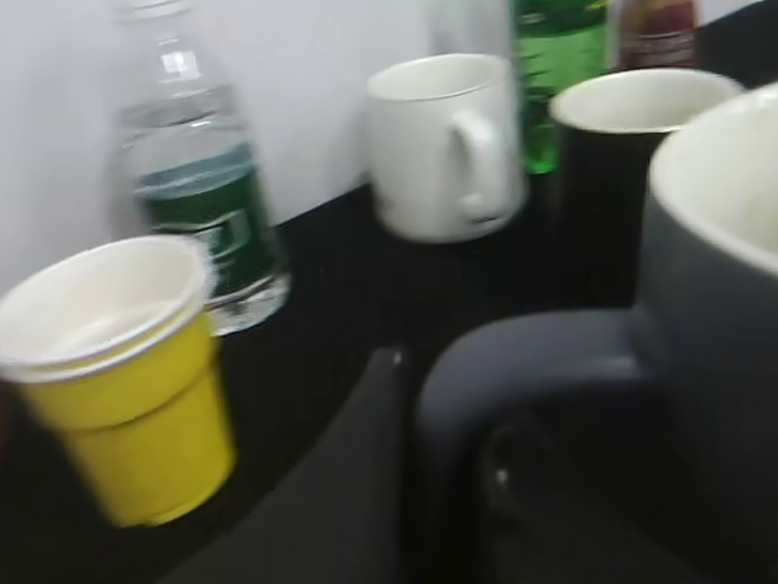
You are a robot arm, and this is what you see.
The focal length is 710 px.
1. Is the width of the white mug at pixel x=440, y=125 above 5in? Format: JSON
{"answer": false}
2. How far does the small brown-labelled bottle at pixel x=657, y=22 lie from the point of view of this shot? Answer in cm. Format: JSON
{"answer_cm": 47.0}
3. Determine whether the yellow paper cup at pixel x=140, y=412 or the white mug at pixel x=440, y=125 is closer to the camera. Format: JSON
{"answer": "yellow paper cup"}
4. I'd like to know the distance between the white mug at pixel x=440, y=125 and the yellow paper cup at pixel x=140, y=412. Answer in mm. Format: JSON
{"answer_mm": 204}
